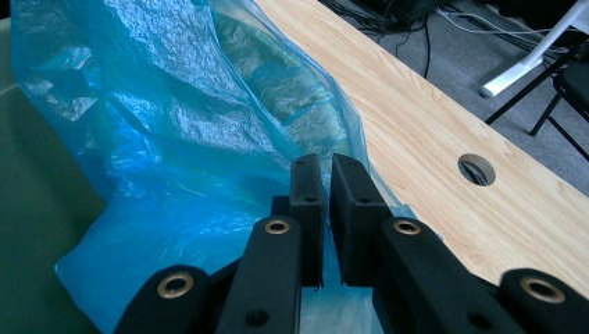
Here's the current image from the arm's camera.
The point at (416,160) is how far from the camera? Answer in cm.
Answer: Around 39.1 centimeters.
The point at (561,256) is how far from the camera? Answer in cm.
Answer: Around 33.9 centimeters.
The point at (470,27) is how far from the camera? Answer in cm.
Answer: Around 171.4 centimeters.
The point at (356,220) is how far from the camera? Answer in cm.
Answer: Around 7.5 centimeters.
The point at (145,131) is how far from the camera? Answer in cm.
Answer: Around 15.9 centimeters.
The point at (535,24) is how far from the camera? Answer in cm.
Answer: Around 168.1 centimeters.
